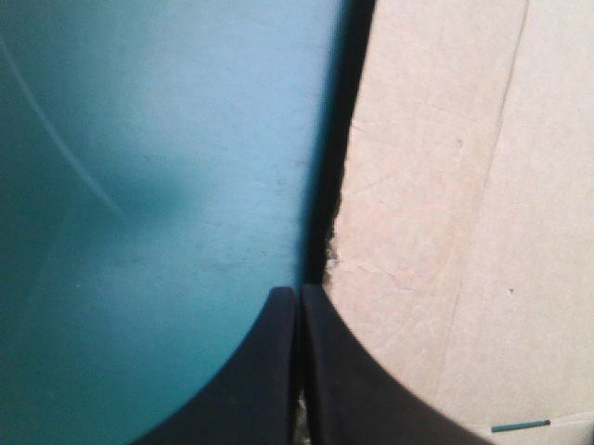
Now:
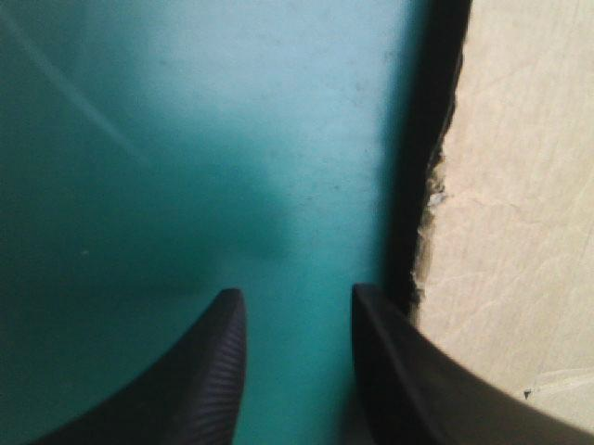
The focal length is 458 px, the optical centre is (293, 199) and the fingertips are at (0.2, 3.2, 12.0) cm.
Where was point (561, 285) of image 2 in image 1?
[436, 345]
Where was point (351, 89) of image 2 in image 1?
[274, 183]
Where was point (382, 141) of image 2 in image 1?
[297, 221]
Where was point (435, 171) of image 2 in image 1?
[330, 243]
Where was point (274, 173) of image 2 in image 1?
[218, 238]
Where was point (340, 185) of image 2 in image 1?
[266, 251]
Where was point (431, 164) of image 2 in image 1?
[327, 238]
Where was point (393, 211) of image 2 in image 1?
[303, 272]
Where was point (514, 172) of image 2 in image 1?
[388, 250]
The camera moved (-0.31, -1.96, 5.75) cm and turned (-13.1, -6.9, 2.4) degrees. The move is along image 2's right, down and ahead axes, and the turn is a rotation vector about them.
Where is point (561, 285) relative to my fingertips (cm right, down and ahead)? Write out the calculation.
In image 1: (436, 345)
Lens distortion: small
Corrected for the turn = (436, 345) rotated by (13.1, 6.9, -2.4) degrees = (495, 232)
Parallax in x = 495 - 561 = -66 px
Pixels from centre = 495 - 293 = 202 px
Depth = (focal length * move right - pixels from centre * move ahead) / parallax = (458 * (-0.31) - 202 * 5.75) / (-66) = (-141.98 - 1161.5) / (-66) = -1303.48 / (-66) = 19.7 cm
Right of the camera = (x - centre x) * depth / focal length = (561 - 293) * 19.7 / 458 = 11.5 cm
Down from the camera = (y - centre y) * depth / focal length = (285 - 199) * 19.7 / 458 = 3.7 cm
From the fingertips = (right, down, depth) - fingertips = (11.5, 3.7, 19.7) - (0.2, 3.2, 12.0) = (11.3, 0.5, 7.7) cm
Is that point where the fingertips would close? no
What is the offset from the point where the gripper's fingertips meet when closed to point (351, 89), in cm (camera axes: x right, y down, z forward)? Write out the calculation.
In image 1: (274, 183)
Lens distortion: small
Corrected for the turn = (274, 183) rotated by (13.1, 6.9, -2.4) degrees = (327, 75)
Parallax in x = 327 - 351 = -24 px
Pixels from centre = 327 - 293 = 34 px
Depth = (focal length * move right - pixels from centre * move ahead) / parallax = (458 * (-0.31) - 34 * 5.75) / (-24) = (-141.98 - 195.5) / (-24) = -337.48 / (-24) = 14.1 cm
Right of the camera = (x - centre x) * depth / focal length = (351 - 293) * 14.1 / 458 = 1.8 cm
Down from the camera = (y - centre y) * depth / focal length = (89 - 199) * 14.1 / 458 = -3.4 cm
From the fingertips = (right, down, depth) - fingertips = (1.8, -3.4, 14.1) - (0.2, 3.2, 12.0) = (1.6, -6.6, 2.1) cm
Is that point where the fingertips would close? no
